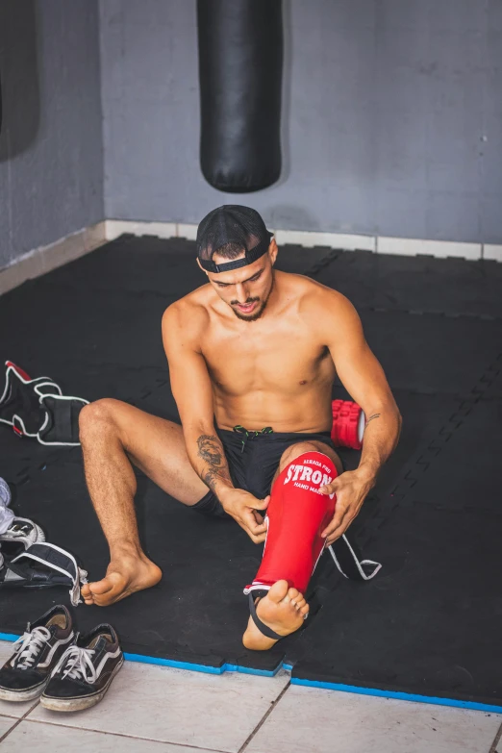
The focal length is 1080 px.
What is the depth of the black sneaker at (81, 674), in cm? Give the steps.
Edges: (110, 625), (60, 712)
True size across the view ≈ 24.8 cm
Size in pixels = √((110 − 60)² + (712 − 625)²) = 100 px
Distance from the camera = focal length × true size / size in pixels = 1080 × 24.8 / 100 = 267.8 cm
